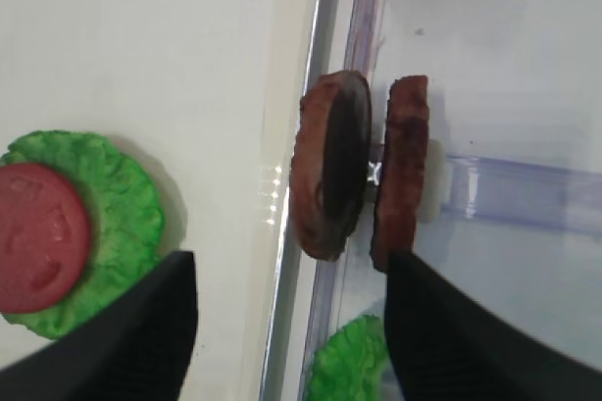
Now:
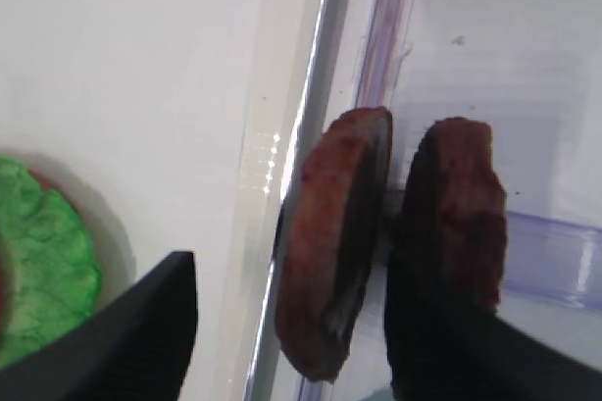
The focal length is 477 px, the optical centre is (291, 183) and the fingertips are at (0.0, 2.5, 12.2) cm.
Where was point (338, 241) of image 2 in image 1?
[323, 143]
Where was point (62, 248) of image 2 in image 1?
[135, 197]
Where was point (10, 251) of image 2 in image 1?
[97, 202]
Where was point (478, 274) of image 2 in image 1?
[410, 153]
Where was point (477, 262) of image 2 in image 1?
[409, 145]
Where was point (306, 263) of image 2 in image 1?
[304, 158]
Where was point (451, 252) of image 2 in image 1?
[394, 143]
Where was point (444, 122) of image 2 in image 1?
[400, 79]
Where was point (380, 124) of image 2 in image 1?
[356, 83]
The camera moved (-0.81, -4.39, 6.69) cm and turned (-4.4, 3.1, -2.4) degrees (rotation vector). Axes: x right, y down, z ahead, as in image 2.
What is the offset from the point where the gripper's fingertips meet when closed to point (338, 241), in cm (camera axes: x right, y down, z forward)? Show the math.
Same point in image 1: (323, 143)
Lens distortion: small
Without the rotation = (323, 143) rotated by (4.4, -3.1, 2.4) degrees = (300, 107)
Disparity in y = 107 − 241 = -134 px
Pixels from centre = 107 − 183 = -76 px
Depth = (focal length × move down − pixels from centre × move ahead) ÷ disparity = (477 × (-4.39) − (-76) × 6.69) ÷ (-134) = (-2094.03 − (-508.44)) ÷ (-134) = -1585.59 ÷ (-134) = 11.8 cm
Right of the camera = (x − centre x) × depth ÷ focal length = (338 − 291) × 11.8 ÷ 477 = 1.2 cm
Down from the camera = (y − centre y) × depth ÷ focal length = (241 − 183) × 11.8 ÷ 477 = 1.4 cm
From the fingertips = (right, down, depth) − fingertips = (1.2, 1.4, 11.8) − (0.0, 2.5, 12.2) = (1.2, -1.1, -0.4) cm
Would the fingertips close on that exact spot? maybe
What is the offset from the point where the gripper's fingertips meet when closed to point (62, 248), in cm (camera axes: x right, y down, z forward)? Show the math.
Same point in image 1: (135, 197)
Lens distortion: small
Without the rotation = (135, 197) rotated by (4.4, -3.1, 2.4) degrees = (106, 153)
Disparity in y = 153 − 248 = -95 px
Pixels from centre = 153 − 183 = -30 px
Depth = (focal length × move down − pixels from centre × move ahead) ÷ disparity = (477 × (-4.39) − (-30) × 6.69) ÷ (-95) = (-2094.03 − (-200.7)) ÷ (-95) = -1893.33 ÷ (-95) = 19.9 cm
Right of the camera = (x − centre x) × depth ÷ focal length = (62 − 291) × 19.9 ÷ 477 = -9.6 cm
Down from the camera = (y − centre y) × depth ÷ focal length = (248 − 183) × 19.9 ÷ 477 = 2.7 cm
From the fingertips = (right, down, depth) − fingertips = (-9.6, 2.7, 19.9) − (0.0, 2.5, 12.2) = (-9.6, 0.2, 7.7) cm
Would the fingertips close on that exact spot? no
